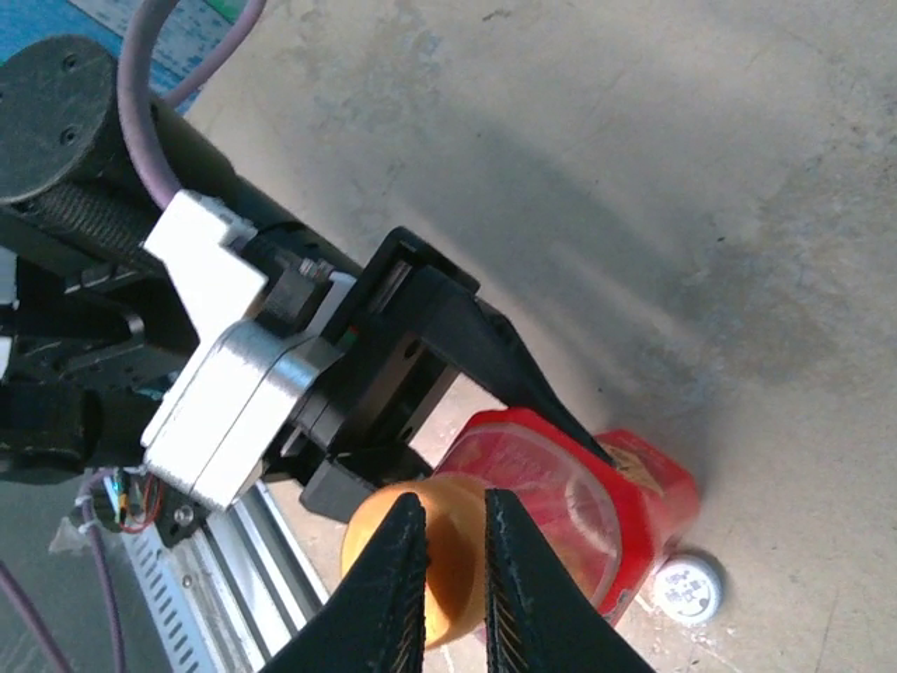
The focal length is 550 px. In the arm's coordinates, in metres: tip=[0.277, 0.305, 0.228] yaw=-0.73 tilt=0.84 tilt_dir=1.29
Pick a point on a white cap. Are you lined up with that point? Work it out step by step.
White cap: at (687, 581)
Spot straight below the gripper: (461, 519)
Error right in the image: about 0.017 m
Error up in the image: about -0.042 m
Image right, in the arm's axes = (cos(yaw), sin(yaw)) = (cos(-0.73), sin(-0.73)) = (0.745, -0.667)
Image up, in the arm's axes = (-sin(yaw), cos(yaw)) = (0.667, 0.745)
Move = error right * image right + error up * image up = 0.017 * (0.745, -0.667) + (-0.042) * (0.667, 0.745) = (-0.015, -0.043) m
New position = tip + move = (0.277, 0.305) + (-0.015, -0.043) = (0.262, 0.262) m
Length of the move = sqrt((-0.015)^2 + (-0.043)^2) = 0.046 m
Lined up (within 0.02 m)? 0.046 >= 0.02, so no
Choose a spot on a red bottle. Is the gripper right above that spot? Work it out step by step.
Red bottle: at (611, 522)
Spot straight below the gripper: (461, 519)
Error right in the image: about 0.015 m
Error up in the image: about -0.004 m
Image right, in the arm's axes = (cos(yaw), sin(yaw)) = (cos(-0.73), sin(-0.73)) = (0.745, -0.667)
Image up, in the arm's axes = (-sin(yaw), cos(yaw)) = (0.667, 0.745)
Move = error right * image right + error up * image up = 0.015 * (0.745, -0.667) + (-0.004) * (0.667, 0.745) = (0.009, -0.013) m
New position = tip + move = (0.277, 0.305) + (0.009, -0.013) = (0.286, 0.292) m
Length of the move = sqrt(0.009^2 + (-0.013)^2) = 0.016 m
Lined up (within 0.02 m)? 0.016 < 0.02, so yes
